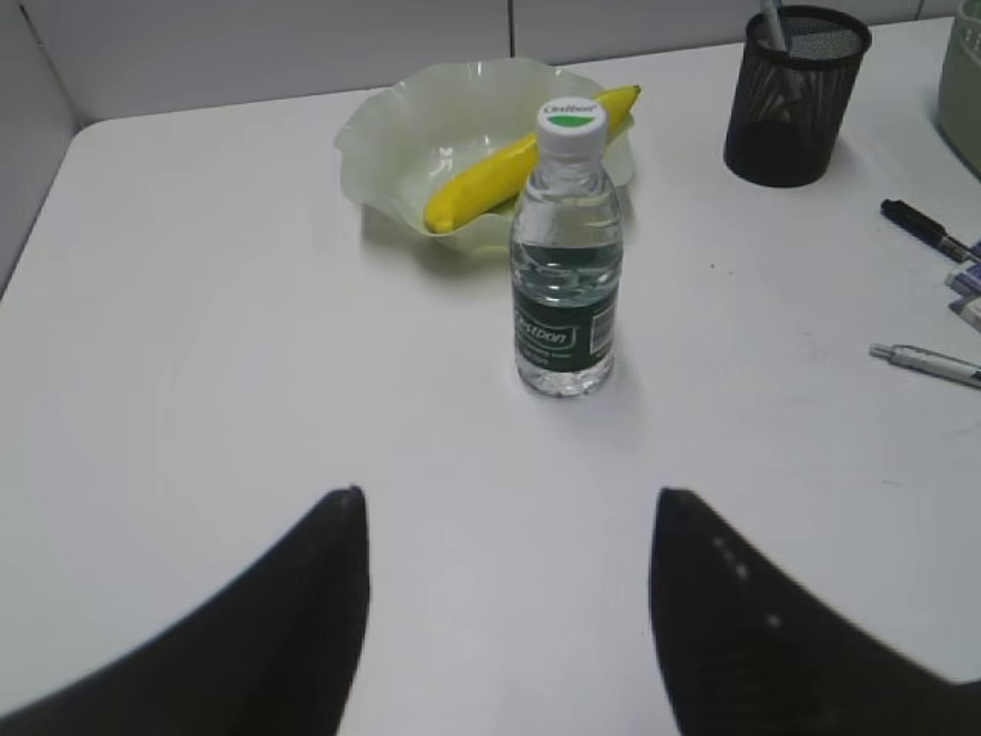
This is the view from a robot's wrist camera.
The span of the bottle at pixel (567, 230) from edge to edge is five centimetres.
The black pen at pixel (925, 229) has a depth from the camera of fifty-two centimetres.
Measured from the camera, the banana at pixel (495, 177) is fifty-four centimetres away.
